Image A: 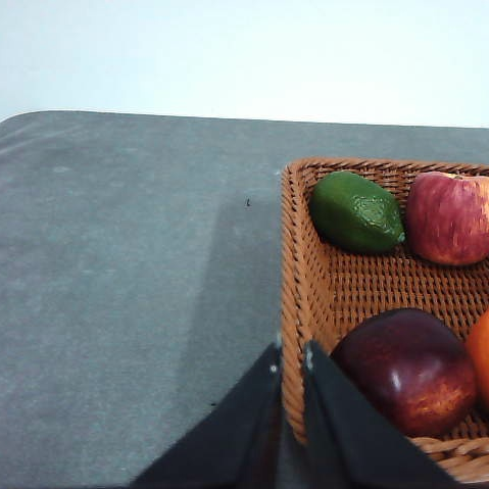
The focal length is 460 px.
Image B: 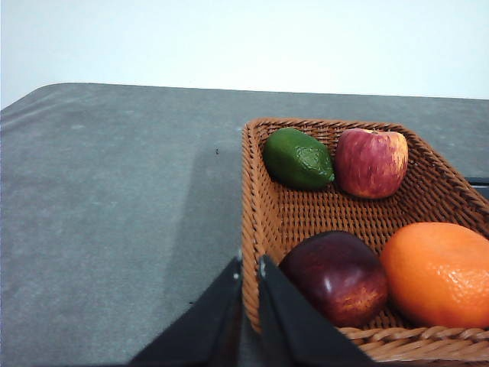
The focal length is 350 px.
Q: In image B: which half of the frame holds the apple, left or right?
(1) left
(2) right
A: 2
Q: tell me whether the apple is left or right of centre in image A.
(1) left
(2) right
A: 2
